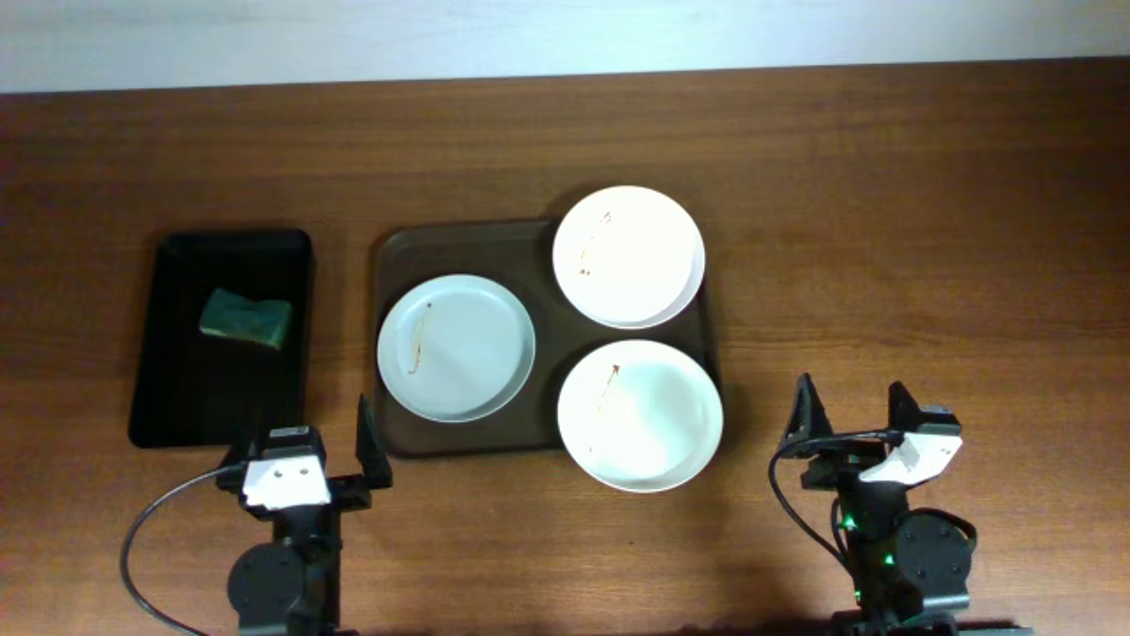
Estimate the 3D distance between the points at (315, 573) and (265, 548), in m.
0.043
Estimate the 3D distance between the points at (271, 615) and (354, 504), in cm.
16.0
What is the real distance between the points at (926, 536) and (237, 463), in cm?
56.8
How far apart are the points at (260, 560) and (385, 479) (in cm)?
16.4
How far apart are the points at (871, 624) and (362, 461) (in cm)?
45.0
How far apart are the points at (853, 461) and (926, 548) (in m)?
0.107
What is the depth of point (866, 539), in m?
0.683
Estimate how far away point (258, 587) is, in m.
0.591
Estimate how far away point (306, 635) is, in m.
0.619
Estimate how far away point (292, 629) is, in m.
0.590
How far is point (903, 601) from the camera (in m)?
0.621
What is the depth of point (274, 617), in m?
0.580
